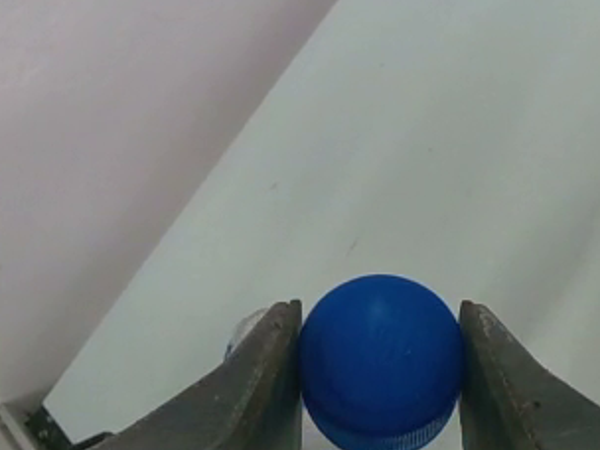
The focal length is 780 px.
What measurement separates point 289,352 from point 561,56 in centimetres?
62.0

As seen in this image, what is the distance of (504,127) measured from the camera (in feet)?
2.194

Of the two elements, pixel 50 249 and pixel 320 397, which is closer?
pixel 320 397

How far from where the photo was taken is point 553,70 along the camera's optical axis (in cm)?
66.8

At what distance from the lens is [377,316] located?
0.132 m

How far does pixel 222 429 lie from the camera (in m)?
0.088

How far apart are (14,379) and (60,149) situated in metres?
0.270

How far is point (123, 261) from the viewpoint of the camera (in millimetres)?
935

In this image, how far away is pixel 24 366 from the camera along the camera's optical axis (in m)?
0.906

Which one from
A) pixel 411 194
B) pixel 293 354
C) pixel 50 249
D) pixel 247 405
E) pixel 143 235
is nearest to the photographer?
pixel 247 405

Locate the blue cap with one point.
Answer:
(377, 364)

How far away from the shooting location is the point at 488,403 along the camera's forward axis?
0.104 m

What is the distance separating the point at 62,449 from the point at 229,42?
1.581 ft

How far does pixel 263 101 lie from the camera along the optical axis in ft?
2.930

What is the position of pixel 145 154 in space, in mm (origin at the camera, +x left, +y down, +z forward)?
(174, -80, 907)

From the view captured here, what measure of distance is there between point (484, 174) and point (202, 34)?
40.0cm

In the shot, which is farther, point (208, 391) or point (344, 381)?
point (344, 381)

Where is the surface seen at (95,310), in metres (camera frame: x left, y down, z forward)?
(0.237, 0.101, 0.936)
